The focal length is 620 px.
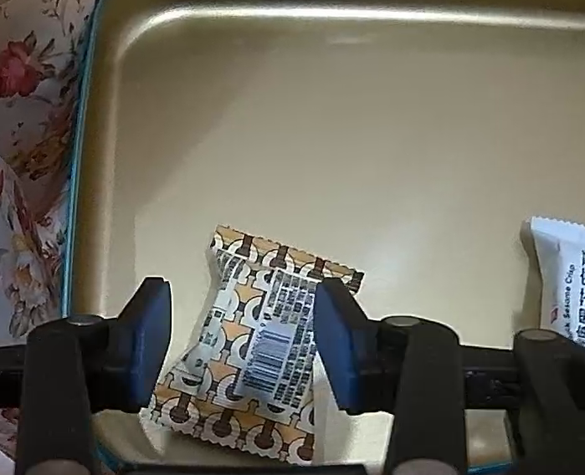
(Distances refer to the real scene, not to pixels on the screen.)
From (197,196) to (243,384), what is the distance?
77 millimetres

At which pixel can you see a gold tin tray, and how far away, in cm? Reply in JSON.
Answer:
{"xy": [406, 104], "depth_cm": 25.5}

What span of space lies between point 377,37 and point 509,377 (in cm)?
20.4

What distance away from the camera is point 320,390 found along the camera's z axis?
207 millimetres

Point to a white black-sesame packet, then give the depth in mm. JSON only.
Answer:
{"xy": [577, 288], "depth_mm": 205}

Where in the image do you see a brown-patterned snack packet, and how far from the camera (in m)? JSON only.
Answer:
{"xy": [264, 339], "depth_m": 0.185}

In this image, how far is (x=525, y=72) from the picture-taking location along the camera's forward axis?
269 millimetres

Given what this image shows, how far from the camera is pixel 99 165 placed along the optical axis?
218 mm

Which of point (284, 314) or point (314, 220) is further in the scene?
point (314, 220)

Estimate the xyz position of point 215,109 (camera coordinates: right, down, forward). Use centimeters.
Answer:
(-3.0, -5.1, 24.2)

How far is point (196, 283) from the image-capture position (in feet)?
0.702

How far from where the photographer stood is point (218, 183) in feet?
0.754

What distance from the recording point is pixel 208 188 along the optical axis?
8.99 inches

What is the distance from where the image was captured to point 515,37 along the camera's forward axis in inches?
10.90

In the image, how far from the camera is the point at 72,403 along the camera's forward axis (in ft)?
0.248

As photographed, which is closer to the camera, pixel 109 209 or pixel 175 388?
pixel 175 388

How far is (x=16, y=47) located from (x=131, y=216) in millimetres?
73

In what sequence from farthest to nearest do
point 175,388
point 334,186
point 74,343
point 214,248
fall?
point 334,186 → point 214,248 → point 175,388 → point 74,343

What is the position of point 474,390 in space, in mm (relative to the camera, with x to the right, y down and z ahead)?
(30, 26, 97)

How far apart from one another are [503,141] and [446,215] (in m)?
0.047
